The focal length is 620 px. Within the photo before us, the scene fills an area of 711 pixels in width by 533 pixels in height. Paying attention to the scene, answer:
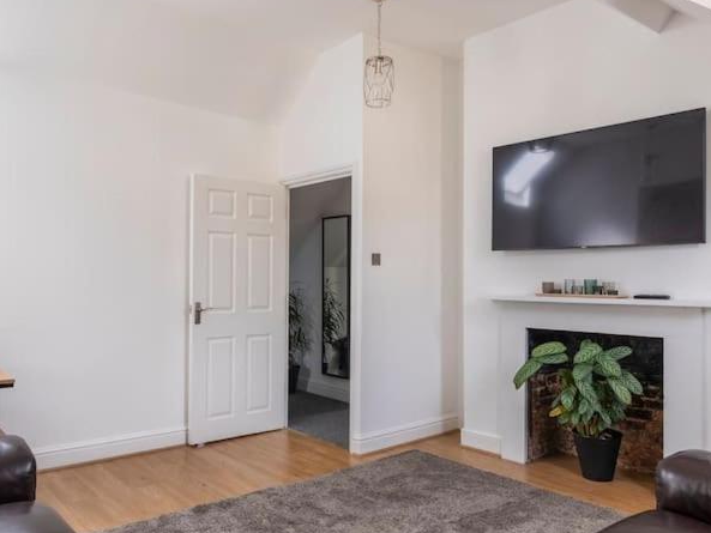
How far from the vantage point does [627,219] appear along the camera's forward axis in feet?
12.0

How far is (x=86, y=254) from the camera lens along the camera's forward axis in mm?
3919

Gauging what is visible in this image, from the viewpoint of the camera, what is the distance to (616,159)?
12.2 feet

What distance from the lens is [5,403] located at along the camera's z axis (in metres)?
3.53

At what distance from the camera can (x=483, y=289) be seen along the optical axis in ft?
14.4

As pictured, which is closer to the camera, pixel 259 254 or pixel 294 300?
pixel 259 254

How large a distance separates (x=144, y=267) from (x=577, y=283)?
2.84 m

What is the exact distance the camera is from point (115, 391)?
402 centimetres

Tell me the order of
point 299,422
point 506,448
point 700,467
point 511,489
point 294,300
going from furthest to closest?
point 294,300, point 299,422, point 506,448, point 511,489, point 700,467

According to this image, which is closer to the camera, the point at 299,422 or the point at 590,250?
the point at 590,250

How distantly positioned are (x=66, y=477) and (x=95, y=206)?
5.63ft

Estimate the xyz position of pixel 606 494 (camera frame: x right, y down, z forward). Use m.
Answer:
(1.37, 1.25, 3.49)

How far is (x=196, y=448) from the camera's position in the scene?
4.25 m

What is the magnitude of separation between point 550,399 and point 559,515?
4.01ft

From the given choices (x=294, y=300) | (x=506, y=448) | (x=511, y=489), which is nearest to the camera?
(x=511, y=489)

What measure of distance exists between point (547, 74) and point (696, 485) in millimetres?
2900

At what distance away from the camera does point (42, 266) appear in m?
3.73

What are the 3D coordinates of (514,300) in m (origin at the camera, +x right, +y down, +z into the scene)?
(1.00, 0.22, 4.02)

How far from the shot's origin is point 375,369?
4360 mm

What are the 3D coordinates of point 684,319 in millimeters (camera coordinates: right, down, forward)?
(1774, 291, 3520)

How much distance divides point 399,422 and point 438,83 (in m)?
2.60

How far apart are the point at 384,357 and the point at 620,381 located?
1544 millimetres
